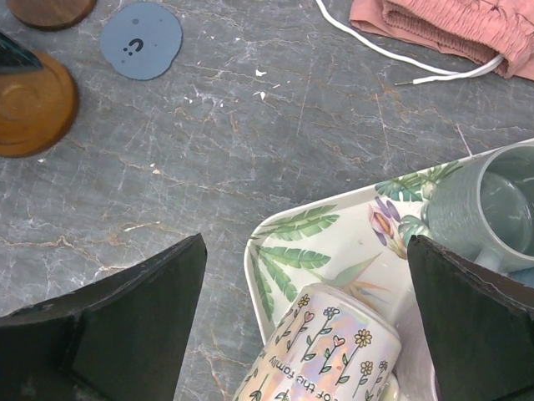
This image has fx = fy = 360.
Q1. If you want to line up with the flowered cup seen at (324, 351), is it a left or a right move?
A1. right

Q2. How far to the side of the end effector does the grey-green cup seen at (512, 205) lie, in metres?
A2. 0.190 to the right

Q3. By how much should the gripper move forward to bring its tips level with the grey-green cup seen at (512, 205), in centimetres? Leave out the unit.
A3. 12.6

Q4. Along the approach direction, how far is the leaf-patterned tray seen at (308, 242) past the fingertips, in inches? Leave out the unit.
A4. 3.9

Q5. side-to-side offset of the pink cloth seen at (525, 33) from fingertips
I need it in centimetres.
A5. 20.6 to the right

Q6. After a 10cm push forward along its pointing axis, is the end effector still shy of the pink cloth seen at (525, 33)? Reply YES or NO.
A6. YES

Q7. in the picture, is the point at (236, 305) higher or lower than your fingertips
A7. lower

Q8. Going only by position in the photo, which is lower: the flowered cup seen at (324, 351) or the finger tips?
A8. the flowered cup seen at (324, 351)

